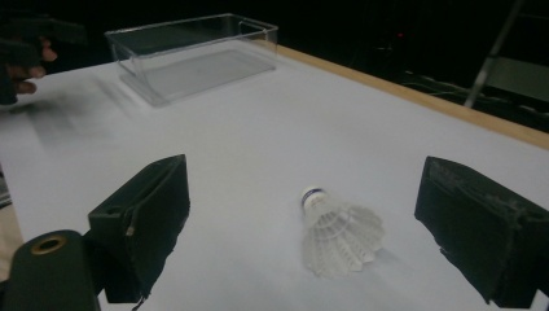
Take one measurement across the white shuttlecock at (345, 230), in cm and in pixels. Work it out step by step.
Real size ≈ 6.2 cm
Edges: (306, 232), (383, 230)
Apparent size = √((383 − 306)² + (232 − 230)²) = 77 px
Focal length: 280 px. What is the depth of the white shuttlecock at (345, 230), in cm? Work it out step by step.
Depth = focal length × real size ÷ apparent size = 280 × 6.2 ÷ 77 = 22.5 cm
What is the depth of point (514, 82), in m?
1.278
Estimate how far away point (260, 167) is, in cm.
31.3
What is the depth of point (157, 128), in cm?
37.1
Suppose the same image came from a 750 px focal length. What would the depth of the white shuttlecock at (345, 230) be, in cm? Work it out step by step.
Depth = focal length × real size ÷ apparent size = 750 × 6.2 ÷ 77 = 60.4 cm
